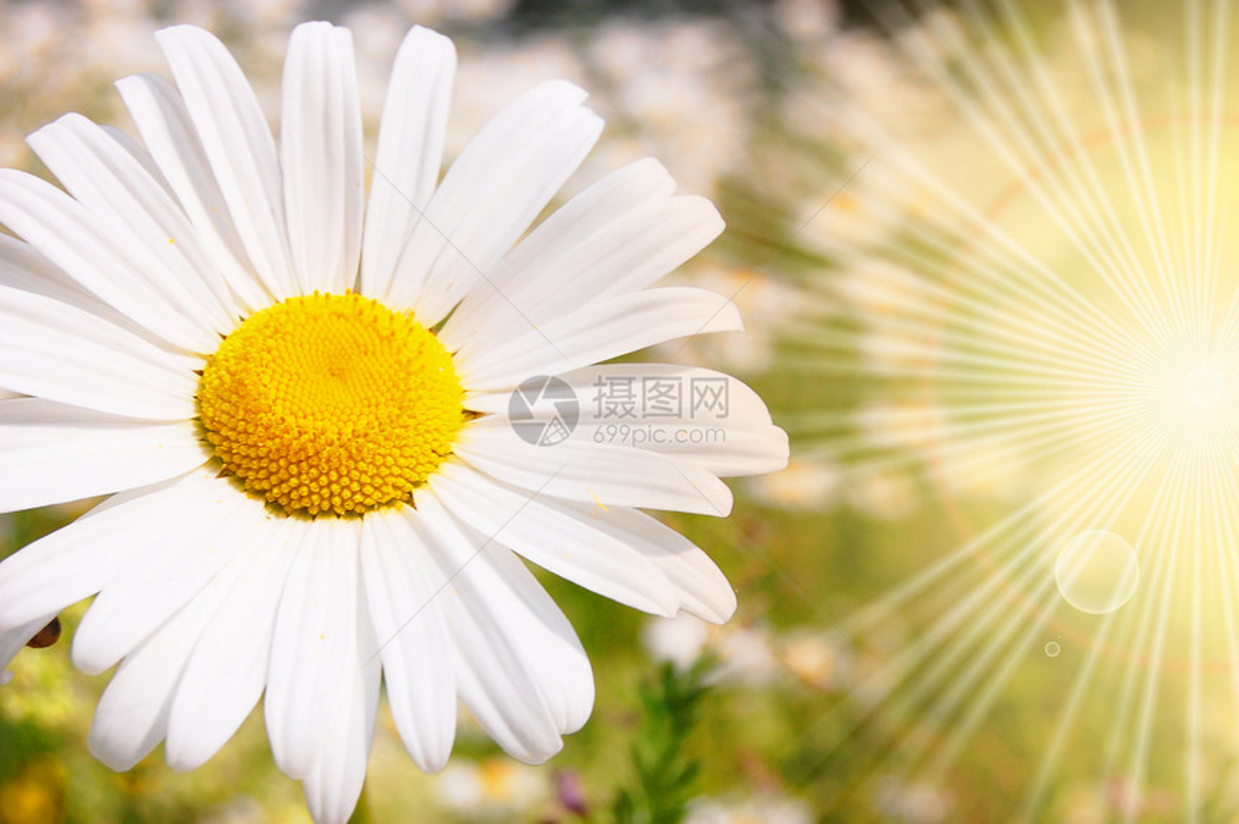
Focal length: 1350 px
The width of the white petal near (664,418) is 0.5 cm.
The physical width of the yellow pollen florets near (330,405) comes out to 1.6 cm.
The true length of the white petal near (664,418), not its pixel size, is 1.9 cm.
